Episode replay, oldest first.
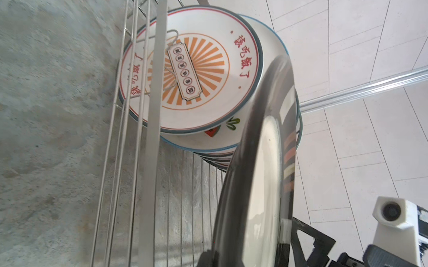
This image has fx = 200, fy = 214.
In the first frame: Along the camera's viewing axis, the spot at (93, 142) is two hundred twenty-four millimetres out.
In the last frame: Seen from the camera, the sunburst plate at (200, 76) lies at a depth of two hundred fifty-five millimetres.
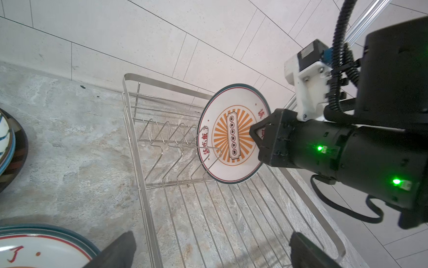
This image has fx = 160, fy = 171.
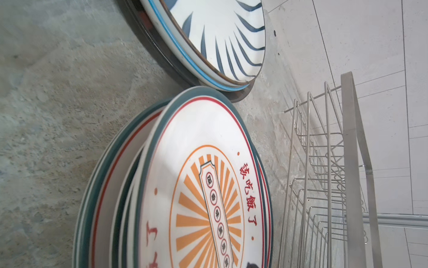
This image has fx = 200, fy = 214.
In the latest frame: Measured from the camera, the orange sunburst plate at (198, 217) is one hundred thirty-eight millimetres away.
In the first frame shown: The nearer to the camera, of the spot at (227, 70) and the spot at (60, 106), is the spot at (60, 106).
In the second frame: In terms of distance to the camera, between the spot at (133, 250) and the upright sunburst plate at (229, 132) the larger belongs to the upright sunburst plate at (229, 132).
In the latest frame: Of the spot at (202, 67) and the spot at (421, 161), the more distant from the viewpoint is the spot at (421, 161).
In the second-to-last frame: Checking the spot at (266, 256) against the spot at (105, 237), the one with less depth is the spot at (105, 237).
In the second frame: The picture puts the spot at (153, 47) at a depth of four hundred forty-nine millimetres.
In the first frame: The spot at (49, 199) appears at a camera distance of one hundred seventy-three millimetres.
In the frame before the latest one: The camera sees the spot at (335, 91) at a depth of one hundred eighty-two millimetres.
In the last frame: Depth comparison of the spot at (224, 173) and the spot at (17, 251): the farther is the spot at (224, 173).
